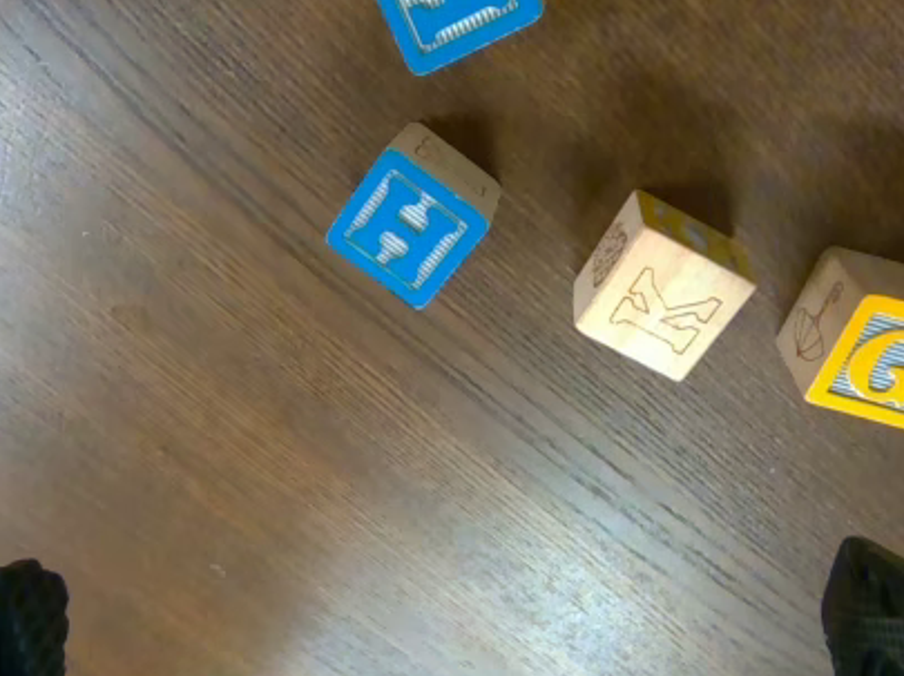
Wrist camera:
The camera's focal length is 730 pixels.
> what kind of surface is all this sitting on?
it's a dark brown surface with a wood grain look.
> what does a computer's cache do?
it keeps often-used data close at hand so it can be reached faster.
> How far should you strafe to line up with the wood block at pixel 664,284?
right: 5.6 cm
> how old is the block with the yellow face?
can't tell from a photo
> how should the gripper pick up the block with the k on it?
line the fingers up with two opposite flat sides and squeeze gently.
